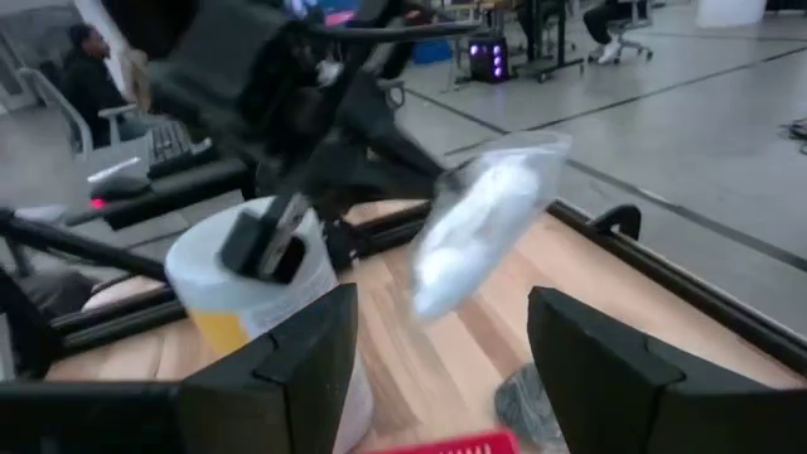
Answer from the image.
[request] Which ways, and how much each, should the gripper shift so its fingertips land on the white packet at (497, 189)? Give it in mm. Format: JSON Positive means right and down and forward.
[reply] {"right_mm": 30, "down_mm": -9, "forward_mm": 77}
